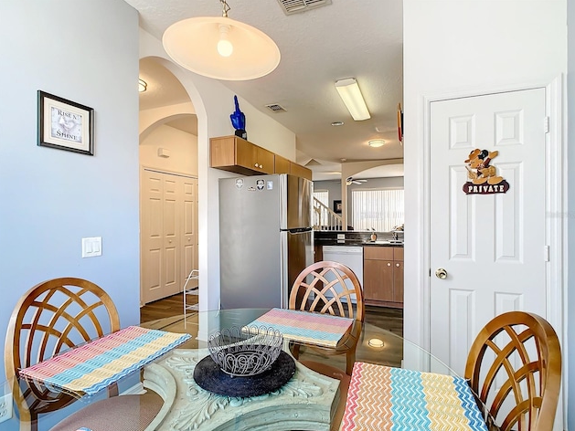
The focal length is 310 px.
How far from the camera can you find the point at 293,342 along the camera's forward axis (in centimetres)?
134

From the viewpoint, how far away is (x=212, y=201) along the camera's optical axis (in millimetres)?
3147

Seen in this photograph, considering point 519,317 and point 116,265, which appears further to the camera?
point 116,265

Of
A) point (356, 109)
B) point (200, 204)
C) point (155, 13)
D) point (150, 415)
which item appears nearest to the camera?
point (150, 415)

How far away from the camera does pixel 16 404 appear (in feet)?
3.14

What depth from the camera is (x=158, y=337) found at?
127cm

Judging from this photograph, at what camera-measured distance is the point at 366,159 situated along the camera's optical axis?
7571 millimetres

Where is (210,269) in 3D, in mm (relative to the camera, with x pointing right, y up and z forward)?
(-771, -546, 3087)

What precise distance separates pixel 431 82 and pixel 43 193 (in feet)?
7.40

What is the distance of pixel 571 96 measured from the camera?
62.9 inches

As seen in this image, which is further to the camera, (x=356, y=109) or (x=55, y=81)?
(x=356, y=109)

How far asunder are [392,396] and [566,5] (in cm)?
217

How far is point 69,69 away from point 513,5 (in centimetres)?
249

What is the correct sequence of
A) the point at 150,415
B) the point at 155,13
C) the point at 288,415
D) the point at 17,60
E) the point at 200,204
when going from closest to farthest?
the point at 288,415 < the point at 150,415 < the point at 17,60 < the point at 155,13 < the point at 200,204

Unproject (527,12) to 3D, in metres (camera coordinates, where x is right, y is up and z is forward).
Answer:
(1.34, 1.13, 1.70)

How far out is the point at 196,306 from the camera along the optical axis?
3759 mm

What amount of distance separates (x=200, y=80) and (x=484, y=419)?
122 inches

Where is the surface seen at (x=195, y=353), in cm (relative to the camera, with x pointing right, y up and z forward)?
(-36, -54, 119)

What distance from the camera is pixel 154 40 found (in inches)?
94.1

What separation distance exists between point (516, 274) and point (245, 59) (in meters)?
1.82

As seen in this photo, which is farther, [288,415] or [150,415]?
[150,415]

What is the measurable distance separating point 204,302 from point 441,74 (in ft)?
9.04

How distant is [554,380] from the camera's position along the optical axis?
0.66 metres
